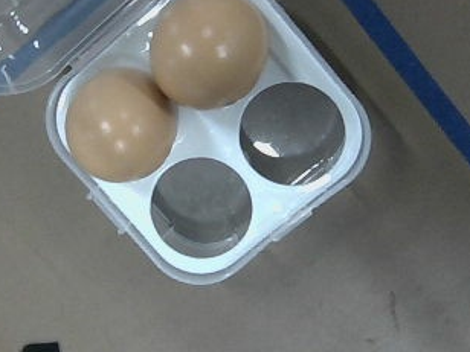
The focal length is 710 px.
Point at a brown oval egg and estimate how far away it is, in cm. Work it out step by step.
Pixel: (208, 55)
Edge pixels: (156, 27), (261, 69)
Span in pixels = √((261 - 156)² + (69 - 27)²) = 113 px
Actual span ≈ 4.0 cm
Depth = focal length × actual span / span in pixels = 710 × 4.0 / 113 = 25.1 cm
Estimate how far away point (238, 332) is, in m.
0.316
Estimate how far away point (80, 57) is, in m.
0.285
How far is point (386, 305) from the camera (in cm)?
30.9
